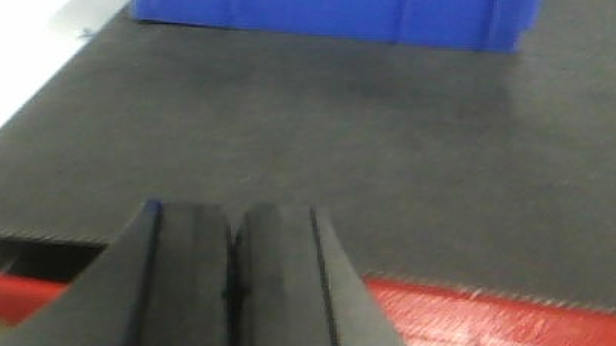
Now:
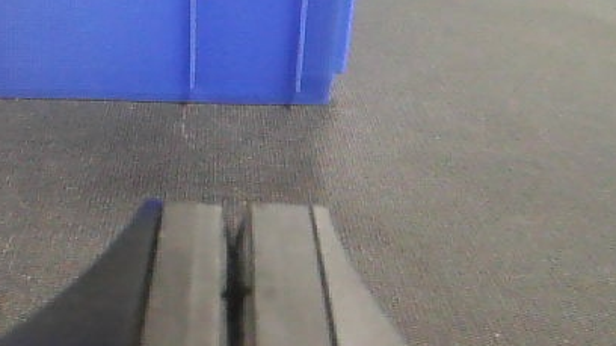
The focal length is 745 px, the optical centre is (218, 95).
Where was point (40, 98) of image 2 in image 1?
[281, 32]
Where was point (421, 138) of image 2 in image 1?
[597, 82]
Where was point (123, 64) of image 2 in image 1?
[350, 9]
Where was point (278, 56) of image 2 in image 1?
[477, 10]
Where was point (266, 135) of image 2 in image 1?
[465, 70]
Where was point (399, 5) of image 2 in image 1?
out of view
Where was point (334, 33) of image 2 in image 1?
out of view
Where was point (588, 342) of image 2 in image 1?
out of view
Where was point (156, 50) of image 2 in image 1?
out of view
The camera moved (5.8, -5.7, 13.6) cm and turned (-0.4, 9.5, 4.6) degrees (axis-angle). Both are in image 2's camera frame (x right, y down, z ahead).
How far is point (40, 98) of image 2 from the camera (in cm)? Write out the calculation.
Same point in image 1: (281, 32)
Lens distortion: small
With the camera's turn undone = (281, 32) rotated by (0.4, -9.5, -4.6) degrees = (152, 27)
Disparity in x = 152 − 40 = 112 px
Pixels from centre = 152 − 218 = -66 px
Depth = (focal length × move right − pixels from centre × move ahead) / disparity = (745 × 5.8 − (-66) × 13.6) / 112 = (4321 − (-897.6)) / 112 = 5218.6 / 112 = 46.6 cm
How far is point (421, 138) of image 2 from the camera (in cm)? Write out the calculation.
Same point in image 1: (597, 82)
Lens distortion: small
With the camera's turn undone = (597, 82) rotated by (0.4, -9.5, -4.6) degrees = (450, 54)
Disparity in y = 54 − 138 = -84 px
Pixels from centre = 54 − 95 = -41 px
Depth = (focal length × move down − pixels from centre × move ahead) / disparity = (745 × (-5.7) − (-41) × 13.6) / (-84) = (-4246.5 − (-557.6)) / (-84) = -3688.9 / (-84) = 43.9 cm
